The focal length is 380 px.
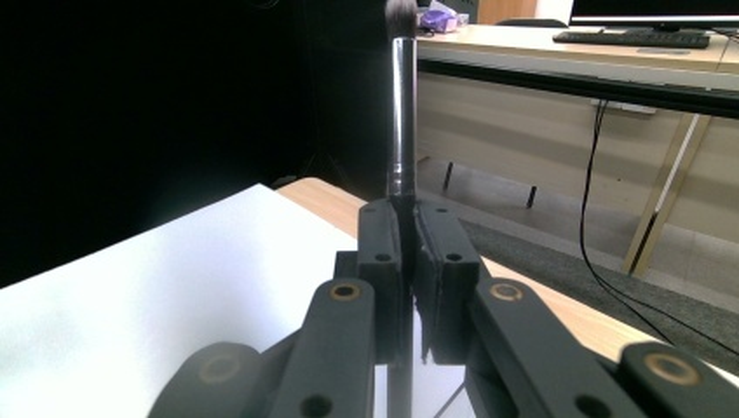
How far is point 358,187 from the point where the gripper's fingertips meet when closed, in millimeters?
1328

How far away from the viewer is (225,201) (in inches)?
23.04

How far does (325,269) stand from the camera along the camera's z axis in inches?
17.18

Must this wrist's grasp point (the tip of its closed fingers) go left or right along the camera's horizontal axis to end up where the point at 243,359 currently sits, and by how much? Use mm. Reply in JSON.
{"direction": "left", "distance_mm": 28}

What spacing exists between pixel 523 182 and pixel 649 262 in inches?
21.82

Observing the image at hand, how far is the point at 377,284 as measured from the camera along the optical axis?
3.07 inches

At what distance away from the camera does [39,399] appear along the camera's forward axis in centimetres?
31.2

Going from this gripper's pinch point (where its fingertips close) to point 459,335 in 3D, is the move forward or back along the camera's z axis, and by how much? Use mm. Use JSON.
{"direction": "back", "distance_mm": 33}

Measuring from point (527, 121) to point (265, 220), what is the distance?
1.121m

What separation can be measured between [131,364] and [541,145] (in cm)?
134.6

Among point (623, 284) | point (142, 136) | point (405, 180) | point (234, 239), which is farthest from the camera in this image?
point (623, 284)

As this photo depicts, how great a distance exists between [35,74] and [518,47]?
48.12 inches

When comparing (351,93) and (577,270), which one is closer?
(351,93)

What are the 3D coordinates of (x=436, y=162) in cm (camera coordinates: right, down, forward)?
(39.5, -26.3, 221.7)

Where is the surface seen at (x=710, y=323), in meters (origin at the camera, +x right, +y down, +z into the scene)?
(1.067, 0.361, 1.176)

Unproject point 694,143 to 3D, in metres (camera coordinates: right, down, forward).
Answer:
(0.919, -0.181, 1.060)

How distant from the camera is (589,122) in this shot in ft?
3.951

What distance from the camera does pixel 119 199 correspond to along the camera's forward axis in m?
0.835

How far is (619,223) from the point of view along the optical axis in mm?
1614

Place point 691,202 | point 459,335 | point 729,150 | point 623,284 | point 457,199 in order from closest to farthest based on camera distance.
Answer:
point 459,335
point 729,150
point 691,202
point 623,284
point 457,199

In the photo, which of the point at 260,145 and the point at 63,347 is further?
the point at 260,145

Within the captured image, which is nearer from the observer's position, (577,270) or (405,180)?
(405,180)

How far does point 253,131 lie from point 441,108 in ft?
2.678

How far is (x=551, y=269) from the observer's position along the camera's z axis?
1419mm

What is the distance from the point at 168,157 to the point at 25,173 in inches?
10.36

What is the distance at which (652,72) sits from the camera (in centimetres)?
84.8

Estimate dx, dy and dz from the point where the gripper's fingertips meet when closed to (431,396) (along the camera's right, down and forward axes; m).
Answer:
(0.041, 0.143, 0.187)
